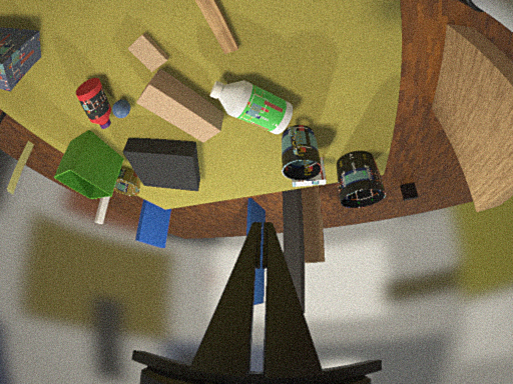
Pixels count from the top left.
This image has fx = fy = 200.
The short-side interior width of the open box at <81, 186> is 14.3 cm.
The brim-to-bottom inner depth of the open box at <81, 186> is 13.3 cm.
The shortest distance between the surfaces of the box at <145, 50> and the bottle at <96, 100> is 10.7 cm.
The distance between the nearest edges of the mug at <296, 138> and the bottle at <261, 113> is 3.0 cm.
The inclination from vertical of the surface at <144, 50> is 90 deg.
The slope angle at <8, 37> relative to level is 90 deg.
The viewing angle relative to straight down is 65 deg.
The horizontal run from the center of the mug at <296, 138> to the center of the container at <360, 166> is 22.2 cm.
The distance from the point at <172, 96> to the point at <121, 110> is 14.1 cm.
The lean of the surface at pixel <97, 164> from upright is 0 deg.
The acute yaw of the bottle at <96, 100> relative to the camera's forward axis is 10 deg.
